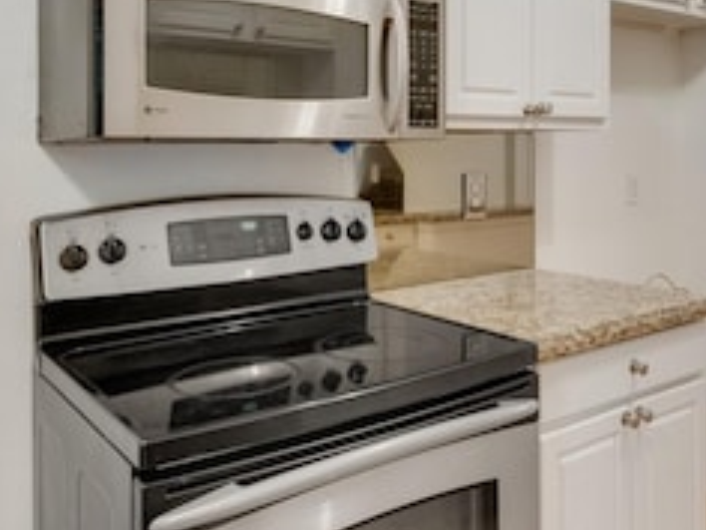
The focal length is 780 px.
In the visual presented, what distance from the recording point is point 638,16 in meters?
2.50

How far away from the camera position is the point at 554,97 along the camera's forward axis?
2.01 meters

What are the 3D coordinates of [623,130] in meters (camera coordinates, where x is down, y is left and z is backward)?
(-0.50, -1.00, -2.74)

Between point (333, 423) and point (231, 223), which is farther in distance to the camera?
point (231, 223)

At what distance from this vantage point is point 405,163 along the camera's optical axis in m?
2.08

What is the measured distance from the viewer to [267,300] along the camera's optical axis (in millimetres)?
1816

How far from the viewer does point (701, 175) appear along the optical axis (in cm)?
286

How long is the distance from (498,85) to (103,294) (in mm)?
1026

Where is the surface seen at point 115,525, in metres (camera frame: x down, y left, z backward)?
(0.36, 0.34, -1.24)

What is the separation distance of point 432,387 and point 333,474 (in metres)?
0.23

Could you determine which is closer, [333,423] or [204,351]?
[333,423]

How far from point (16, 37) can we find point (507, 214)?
1.41 metres

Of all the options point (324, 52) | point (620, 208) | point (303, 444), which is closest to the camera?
point (303, 444)

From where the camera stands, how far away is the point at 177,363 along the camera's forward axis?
153cm

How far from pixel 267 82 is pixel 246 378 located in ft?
1.81

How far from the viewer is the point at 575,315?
1.83 meters

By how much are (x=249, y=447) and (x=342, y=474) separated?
163mm

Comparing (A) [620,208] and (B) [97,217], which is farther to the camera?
(A) [620,208]

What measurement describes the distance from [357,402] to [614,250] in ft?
5.83

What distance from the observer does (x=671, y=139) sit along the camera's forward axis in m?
2.90

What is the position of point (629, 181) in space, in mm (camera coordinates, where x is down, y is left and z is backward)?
(-319, -1033, -2781)

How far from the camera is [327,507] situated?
50.4 inches

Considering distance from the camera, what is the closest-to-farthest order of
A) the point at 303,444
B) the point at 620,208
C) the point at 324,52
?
the point at 303,444, the point at 324,52, the point at 620,208
